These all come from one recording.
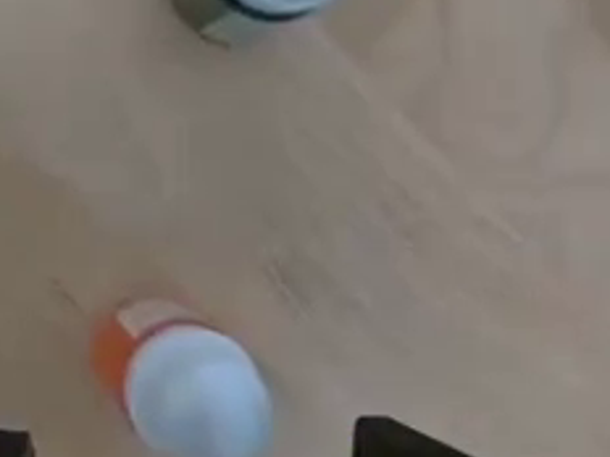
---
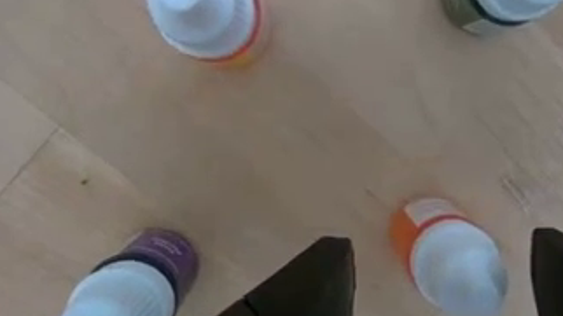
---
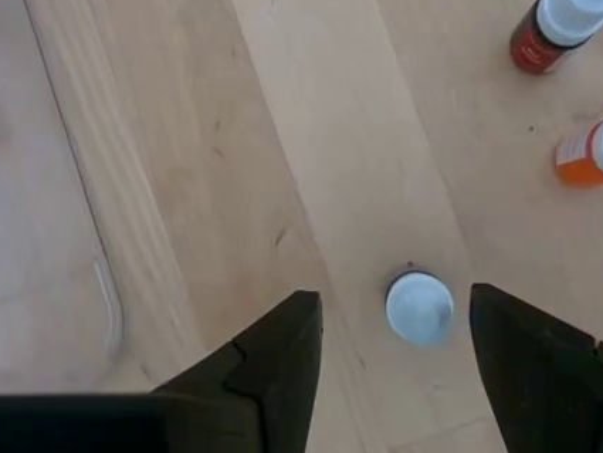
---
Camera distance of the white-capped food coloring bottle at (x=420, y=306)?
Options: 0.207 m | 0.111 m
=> 0.111 m
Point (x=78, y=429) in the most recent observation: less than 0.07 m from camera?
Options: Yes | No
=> Yes
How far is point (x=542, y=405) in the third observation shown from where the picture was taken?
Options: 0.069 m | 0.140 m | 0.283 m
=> 0.069 m
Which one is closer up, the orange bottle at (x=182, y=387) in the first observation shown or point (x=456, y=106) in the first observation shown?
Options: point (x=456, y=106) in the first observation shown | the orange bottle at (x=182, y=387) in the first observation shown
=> the orange bottle at (x=182, y=387) in the first observation shown
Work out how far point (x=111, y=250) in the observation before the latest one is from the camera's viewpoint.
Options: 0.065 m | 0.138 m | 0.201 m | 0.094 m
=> 0.138 m
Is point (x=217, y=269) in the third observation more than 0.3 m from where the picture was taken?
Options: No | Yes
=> No
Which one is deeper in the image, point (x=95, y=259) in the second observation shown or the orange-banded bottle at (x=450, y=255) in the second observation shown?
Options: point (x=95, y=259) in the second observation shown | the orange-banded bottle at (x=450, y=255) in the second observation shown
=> point (x=95, y=259) in the second observation shown
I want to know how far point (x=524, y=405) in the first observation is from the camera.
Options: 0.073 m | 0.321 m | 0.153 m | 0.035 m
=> 0.153 m
